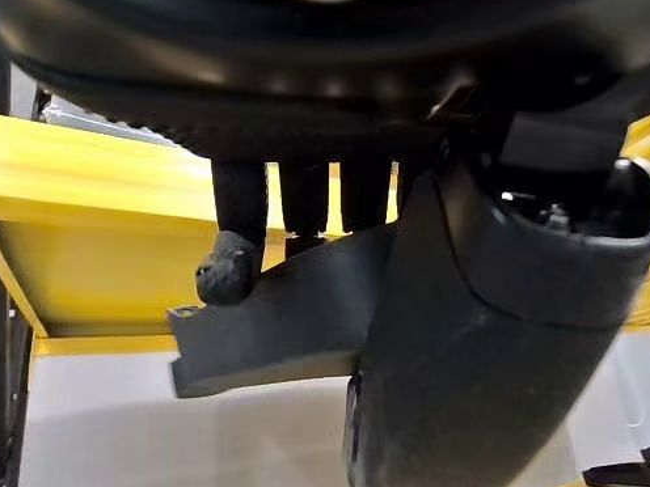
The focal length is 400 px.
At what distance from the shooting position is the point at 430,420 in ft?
0.279

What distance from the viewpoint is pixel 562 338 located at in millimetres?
71

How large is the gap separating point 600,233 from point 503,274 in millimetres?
18

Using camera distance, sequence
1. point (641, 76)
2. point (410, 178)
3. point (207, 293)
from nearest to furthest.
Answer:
point (641, 76) → point (410, 178) → point (207, 293)

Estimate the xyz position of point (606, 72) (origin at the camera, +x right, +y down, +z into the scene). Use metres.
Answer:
(0.043, -0.026, 0.058)

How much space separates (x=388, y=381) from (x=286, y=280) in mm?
43

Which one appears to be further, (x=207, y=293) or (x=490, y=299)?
(x=207, y=293)

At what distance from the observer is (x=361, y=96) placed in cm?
6.3

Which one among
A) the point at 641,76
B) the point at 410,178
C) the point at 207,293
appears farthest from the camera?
the point at 207,293

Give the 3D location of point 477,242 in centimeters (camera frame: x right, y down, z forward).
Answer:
(2.7, 0.0, 6.9)

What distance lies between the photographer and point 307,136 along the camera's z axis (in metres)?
0.071

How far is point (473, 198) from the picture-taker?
68 millimetres

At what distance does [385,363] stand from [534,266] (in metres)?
0.041

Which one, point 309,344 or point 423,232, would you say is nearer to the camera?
point 423,232

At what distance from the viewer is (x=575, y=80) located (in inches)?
2.32

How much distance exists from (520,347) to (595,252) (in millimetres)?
22

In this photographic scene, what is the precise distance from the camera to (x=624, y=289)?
6.6cm

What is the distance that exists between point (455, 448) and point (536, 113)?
0.233ft

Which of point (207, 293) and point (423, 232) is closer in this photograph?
point (423, 232)

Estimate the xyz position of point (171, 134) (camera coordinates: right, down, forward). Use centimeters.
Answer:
(-2.9, -2.1, 7.5)

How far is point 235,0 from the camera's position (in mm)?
53

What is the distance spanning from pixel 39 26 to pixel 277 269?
0.259 ft

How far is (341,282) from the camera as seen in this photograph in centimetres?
10.8
